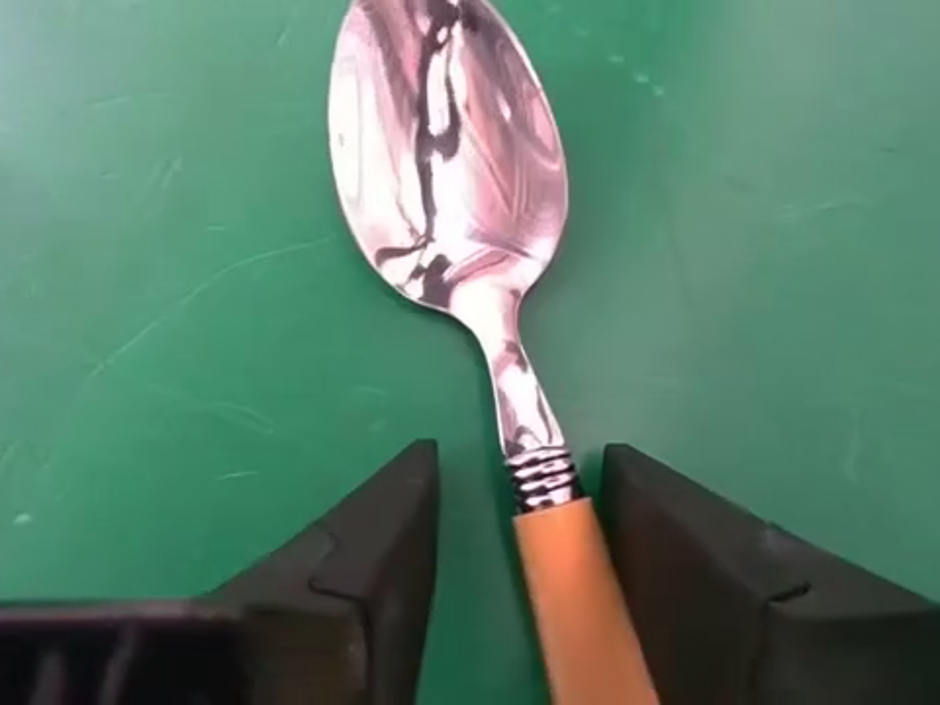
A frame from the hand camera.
How far forward until the jaws are level with the orange-handled spoon @ 457,187, in centimeters? Number only.

0.9

Give the end-effector-frame move to the orange handle @ 576,617, all three parts. Give it in centimeters. Number only. Positive means left and up and forward.

(-0.6, -1.0, -2.4)

The orange-handled spoon @ 457,187, left of the hand or right of it?

left

Determine, in the wrist camera frame, whether the TCP must shift up or down to point straight at the orange-handled spoon @ 457,187.

up

